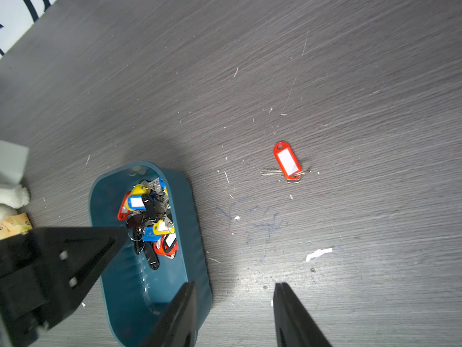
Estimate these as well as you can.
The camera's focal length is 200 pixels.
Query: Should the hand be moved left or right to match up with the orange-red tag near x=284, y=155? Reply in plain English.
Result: In this image, the orange-red tag near x=284, y=155 sits on the gripper's right.
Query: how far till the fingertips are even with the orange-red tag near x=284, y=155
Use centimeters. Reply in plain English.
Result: Measured along the approach axis, the fingertips are short of the orange-red tag near x=284, y=155 by 17.6 cm.
